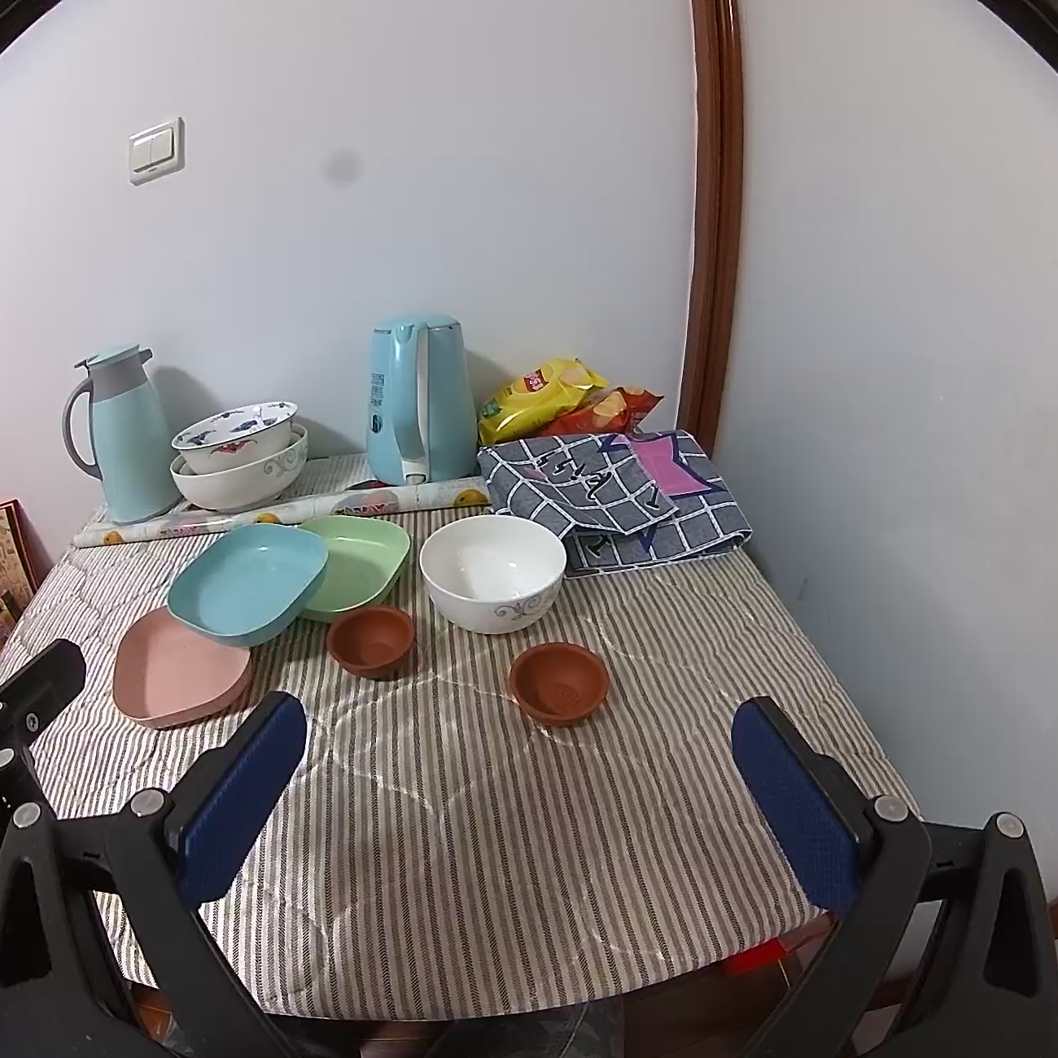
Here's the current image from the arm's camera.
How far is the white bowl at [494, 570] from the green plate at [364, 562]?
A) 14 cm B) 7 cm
A)

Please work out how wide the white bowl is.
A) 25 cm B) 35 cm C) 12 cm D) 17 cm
C)

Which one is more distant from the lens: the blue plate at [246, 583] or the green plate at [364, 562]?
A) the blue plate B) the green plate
B)

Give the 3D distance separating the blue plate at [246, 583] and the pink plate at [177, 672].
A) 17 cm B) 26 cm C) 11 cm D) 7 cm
C)

